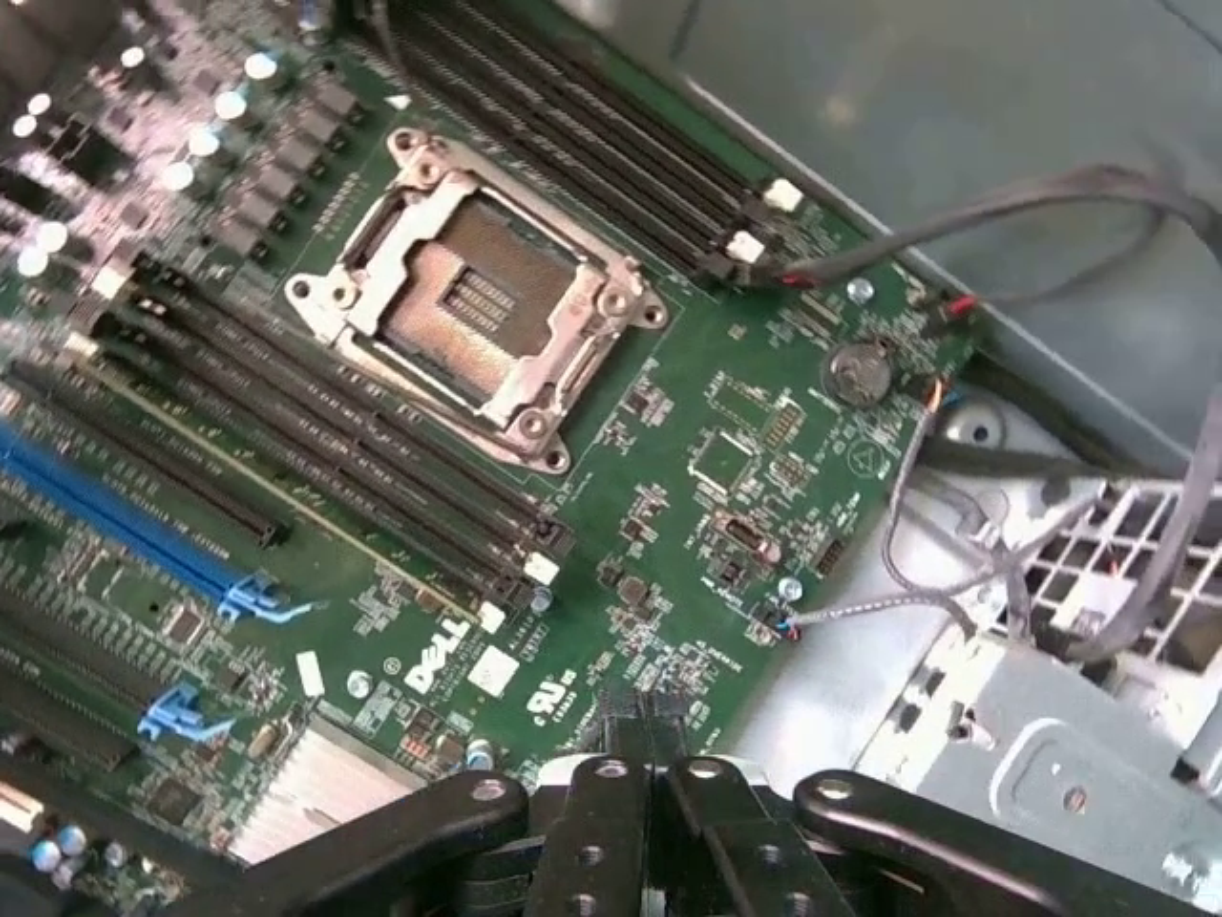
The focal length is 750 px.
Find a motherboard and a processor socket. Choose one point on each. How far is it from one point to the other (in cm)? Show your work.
Motherboard: at (413, 447), depth ≈ 23.2 cm
Processor socket: at (464, 295), depth ≈ 23.5 cm
Gap in the image plane ≈ 5.0 cm
Depth gap = 23.5 - 23.2 = 0.3 cm
Total distance = √(gap in the image plane² + depth gap²) = √(5.0² + 0.3²) = 5.0 cm
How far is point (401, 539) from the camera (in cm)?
23.4
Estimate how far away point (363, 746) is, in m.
0.234
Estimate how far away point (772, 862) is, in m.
0.079
